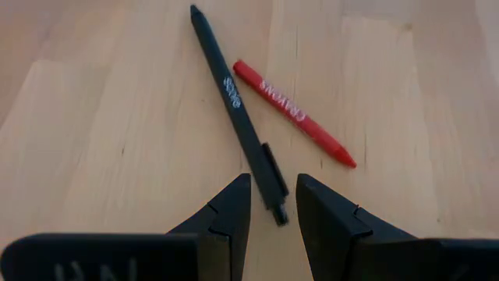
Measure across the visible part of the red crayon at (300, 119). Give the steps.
Physical size ≈ 8.9 cm
Opposite edges: (235, 63), (355, 167)
Size in pixels = √((355 - 235)² + (167 - 63)²) = 159 px
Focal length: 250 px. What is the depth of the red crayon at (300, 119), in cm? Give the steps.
Distance = focal length × physical size / size in pixels = 250 × 8.9 / 159 = 14.0 cm
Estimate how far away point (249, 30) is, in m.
0.165
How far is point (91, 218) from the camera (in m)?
0.123
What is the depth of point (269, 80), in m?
0.152
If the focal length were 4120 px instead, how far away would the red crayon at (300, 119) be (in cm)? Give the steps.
Distance = focal length × physical size / size in pixels = 4120 × 8.9 / 159 = 230.6 cm
